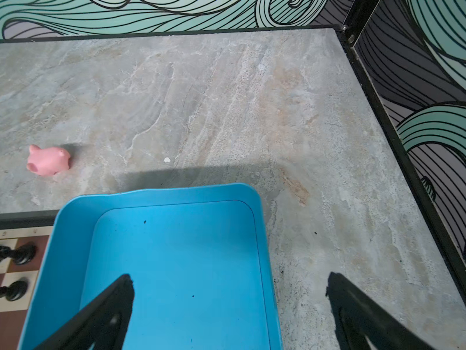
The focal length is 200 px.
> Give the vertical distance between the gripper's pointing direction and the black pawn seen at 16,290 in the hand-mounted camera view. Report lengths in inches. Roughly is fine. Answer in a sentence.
Viewed through the wrist-mounted camera, the black pawn seen at 16,290 is displaced vertically from the gripper's boresight by 3 inches down.
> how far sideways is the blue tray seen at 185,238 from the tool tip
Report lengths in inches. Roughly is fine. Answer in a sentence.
Relative to the jaws, the side-to-side position of the blue tray is 2 inches to the left.
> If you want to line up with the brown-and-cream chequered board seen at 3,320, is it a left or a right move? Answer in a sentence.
Relative to my fingers, the brown-and-cream chequered board is on my left.
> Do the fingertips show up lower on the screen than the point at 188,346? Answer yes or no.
No.
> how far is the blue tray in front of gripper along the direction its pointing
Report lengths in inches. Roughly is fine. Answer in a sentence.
Looking down the gripper's axis, the fingertips are behind the blue tray by 4 inches.
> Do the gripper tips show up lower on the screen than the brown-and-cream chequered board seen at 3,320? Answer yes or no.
No.
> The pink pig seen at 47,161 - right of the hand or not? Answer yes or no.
no
